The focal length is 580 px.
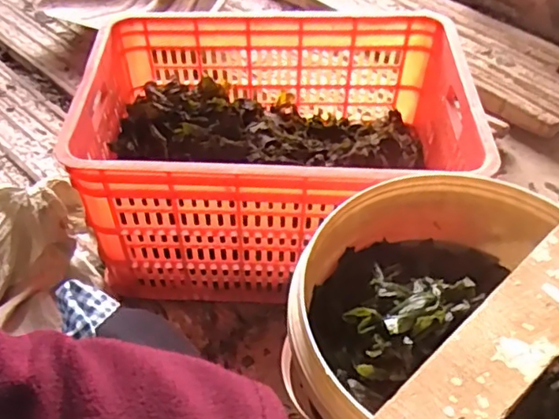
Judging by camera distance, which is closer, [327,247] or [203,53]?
[327,247]

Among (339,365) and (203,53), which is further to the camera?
(203,53)

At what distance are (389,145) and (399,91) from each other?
0.376 feet

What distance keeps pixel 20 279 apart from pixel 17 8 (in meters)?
1.09

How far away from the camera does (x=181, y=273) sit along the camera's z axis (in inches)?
34.69

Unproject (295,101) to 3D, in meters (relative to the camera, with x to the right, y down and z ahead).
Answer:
(0.028, -0.196, 1.060)

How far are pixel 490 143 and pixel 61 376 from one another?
57.9 cm

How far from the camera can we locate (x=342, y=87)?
1.04 meters

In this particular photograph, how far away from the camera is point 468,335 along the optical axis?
463mm

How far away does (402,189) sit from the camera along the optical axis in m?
0.65

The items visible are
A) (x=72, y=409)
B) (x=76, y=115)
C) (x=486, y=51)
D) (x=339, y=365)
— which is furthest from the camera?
(x=486, y=51)

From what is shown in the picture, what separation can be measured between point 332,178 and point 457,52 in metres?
0.32

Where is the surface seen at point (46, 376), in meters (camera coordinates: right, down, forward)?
(-0.127, 0.091, 0.306)

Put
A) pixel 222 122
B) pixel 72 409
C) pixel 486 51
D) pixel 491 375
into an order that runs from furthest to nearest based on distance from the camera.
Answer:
pixel 486 51
pixel 222 122
pixel 491 375
pixel 72 409

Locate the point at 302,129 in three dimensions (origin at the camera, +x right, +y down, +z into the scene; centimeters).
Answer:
(3.9, -14.1, 102.4)

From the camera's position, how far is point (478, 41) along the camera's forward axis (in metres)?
1.39

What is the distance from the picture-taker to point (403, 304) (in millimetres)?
559

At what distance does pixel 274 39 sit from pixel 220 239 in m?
0.37

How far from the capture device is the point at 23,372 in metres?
0.30

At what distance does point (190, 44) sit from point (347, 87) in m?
0.29

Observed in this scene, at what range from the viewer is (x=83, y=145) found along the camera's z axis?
0.79 m

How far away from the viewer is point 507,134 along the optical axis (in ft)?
4.10

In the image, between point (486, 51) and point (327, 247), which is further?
point (486, 51)
